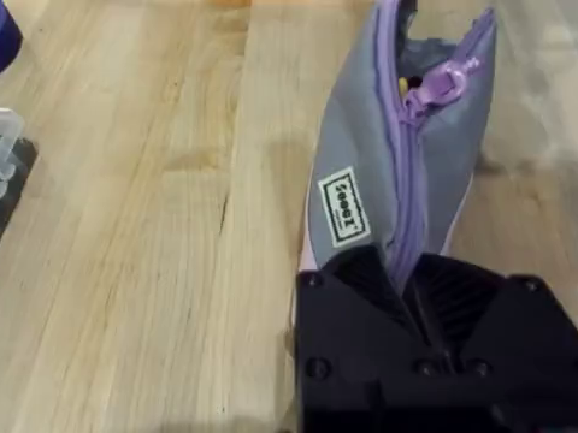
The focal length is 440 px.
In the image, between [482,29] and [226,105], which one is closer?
[482,29]

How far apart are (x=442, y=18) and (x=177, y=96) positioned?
0.805 ft

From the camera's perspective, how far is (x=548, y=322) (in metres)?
0.123

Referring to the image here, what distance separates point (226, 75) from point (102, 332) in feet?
0.707

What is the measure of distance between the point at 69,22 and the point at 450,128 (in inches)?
13.70

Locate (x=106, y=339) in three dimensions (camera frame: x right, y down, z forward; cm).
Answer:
(-10.2, 6.9, 24.5)

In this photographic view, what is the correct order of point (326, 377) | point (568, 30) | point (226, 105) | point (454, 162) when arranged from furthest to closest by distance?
point (568, 30)
point (226, 105)
point (454, 162)
point (326, 377)

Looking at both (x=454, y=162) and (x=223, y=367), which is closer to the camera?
(x=454, y=162)

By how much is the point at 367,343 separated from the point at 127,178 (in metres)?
0.231

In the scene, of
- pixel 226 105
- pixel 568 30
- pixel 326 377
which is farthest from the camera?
pixel 568 30

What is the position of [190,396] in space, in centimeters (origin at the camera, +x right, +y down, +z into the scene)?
(-5.2, 9.5, 23.0)

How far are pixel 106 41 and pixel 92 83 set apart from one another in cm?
5.1

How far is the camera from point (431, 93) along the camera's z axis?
20.4 cm

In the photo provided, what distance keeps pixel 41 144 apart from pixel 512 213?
33.0cm

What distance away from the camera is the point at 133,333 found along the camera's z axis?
247mm

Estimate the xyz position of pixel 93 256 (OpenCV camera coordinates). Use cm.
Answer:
(-12.1, 2.5, 27.0)

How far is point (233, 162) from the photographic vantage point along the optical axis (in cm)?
30.9

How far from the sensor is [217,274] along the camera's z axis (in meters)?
0.265

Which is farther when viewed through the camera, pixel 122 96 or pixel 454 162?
pixel 122 96

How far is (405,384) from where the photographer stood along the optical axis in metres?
0.103

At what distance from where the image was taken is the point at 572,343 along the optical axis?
0.379 ft

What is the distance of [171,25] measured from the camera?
0.384 meters

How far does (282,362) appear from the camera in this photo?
24.0cm
